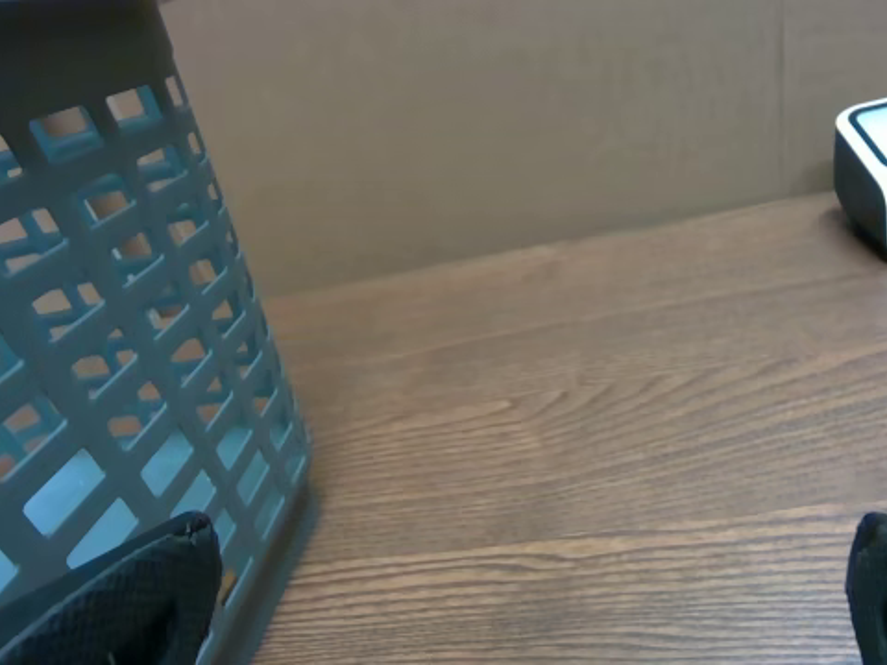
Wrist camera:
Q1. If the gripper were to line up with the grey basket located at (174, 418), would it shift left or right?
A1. left

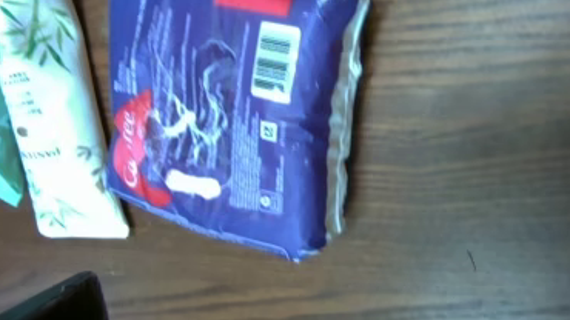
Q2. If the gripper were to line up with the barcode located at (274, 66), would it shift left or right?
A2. left

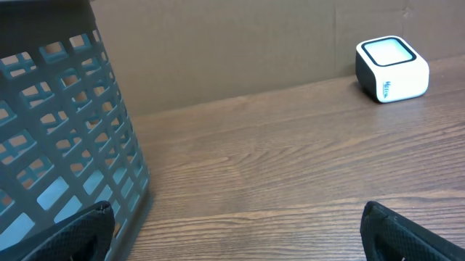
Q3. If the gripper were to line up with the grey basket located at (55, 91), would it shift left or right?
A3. left

